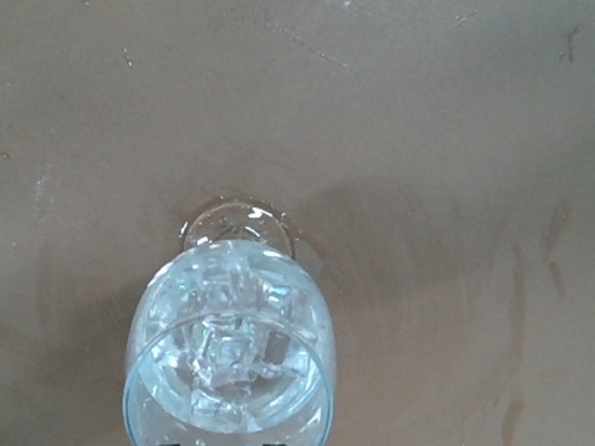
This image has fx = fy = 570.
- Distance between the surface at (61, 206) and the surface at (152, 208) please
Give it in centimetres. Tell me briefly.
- 5.6 centimeters or so.
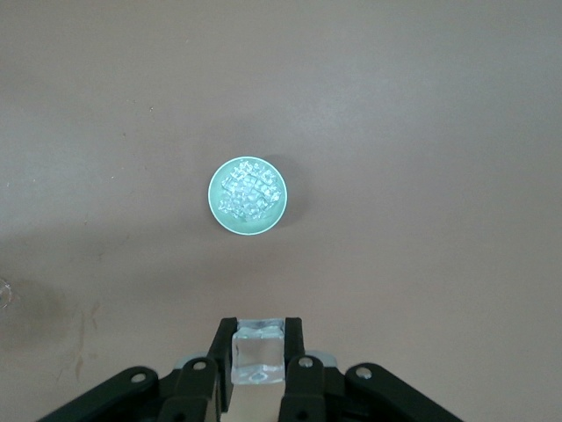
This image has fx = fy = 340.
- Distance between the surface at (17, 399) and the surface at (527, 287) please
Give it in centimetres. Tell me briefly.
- 106.0 centimeters or so.
